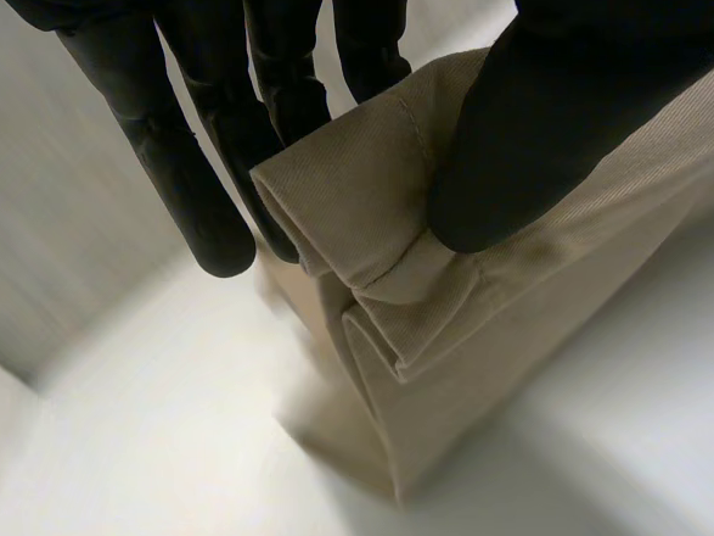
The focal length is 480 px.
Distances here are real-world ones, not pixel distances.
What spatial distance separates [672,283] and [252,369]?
1.034 ft

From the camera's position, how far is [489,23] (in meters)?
0.723

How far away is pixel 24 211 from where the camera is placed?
59.3 cm

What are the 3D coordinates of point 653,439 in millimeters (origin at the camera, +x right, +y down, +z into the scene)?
(155, 89, 250)

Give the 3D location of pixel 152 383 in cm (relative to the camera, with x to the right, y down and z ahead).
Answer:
(-19.8, 11.1, 45.8)

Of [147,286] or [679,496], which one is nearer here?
[679,496]

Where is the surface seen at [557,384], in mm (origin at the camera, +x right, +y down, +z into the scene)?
(121, 70, 289)

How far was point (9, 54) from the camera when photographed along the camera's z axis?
0.541 m

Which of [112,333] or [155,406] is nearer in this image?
[155,406]

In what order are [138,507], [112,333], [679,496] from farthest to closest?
[112,333] > [138,507] > [679,496]

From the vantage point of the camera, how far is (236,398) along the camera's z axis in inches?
15.14

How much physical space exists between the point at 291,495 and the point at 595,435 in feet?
0.606

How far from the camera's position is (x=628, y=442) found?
0.254 metres

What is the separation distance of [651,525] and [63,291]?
680 millimetres

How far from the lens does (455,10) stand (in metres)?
0.743

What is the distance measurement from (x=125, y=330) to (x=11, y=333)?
0.581 feet

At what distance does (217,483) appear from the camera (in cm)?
33.1

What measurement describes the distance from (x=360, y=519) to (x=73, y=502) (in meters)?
0.256

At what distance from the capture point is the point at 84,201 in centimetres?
61.6

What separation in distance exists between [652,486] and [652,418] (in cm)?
3.7

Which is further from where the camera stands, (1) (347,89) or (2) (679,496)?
(1) (347,89)

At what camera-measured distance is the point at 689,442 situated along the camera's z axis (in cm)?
24.3

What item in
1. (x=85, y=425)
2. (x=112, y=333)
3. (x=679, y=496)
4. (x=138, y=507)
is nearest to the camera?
(x=679, y=496)
